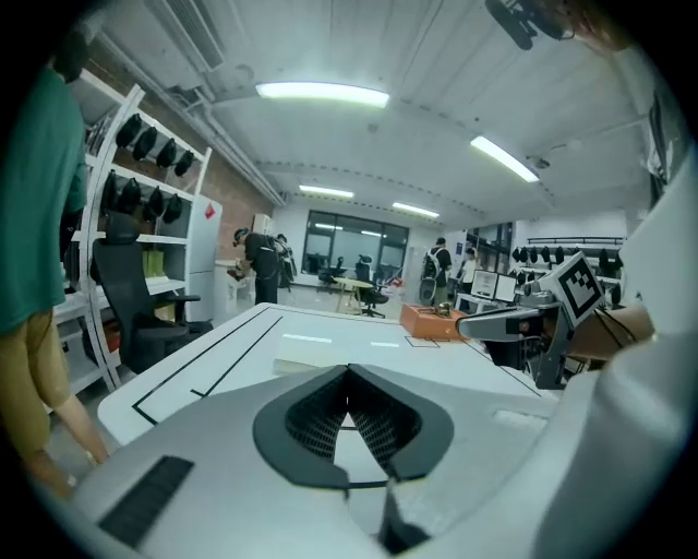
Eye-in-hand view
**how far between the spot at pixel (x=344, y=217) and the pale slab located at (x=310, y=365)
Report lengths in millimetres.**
4832 mm

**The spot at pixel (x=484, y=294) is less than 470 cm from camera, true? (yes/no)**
yes

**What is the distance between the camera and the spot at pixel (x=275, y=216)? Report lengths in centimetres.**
454.1 cm

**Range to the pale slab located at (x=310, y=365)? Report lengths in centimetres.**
26.7 cm

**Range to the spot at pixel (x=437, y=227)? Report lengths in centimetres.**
494.0 cm

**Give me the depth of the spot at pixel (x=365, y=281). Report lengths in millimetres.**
3093 mm

